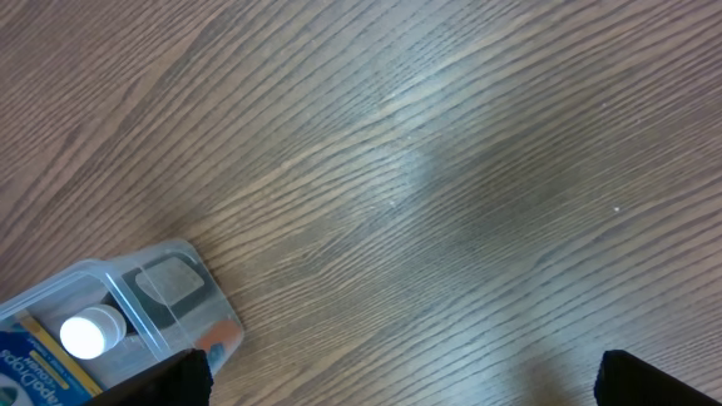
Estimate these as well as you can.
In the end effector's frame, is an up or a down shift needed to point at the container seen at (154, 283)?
down
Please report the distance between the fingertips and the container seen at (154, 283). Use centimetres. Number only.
27.1
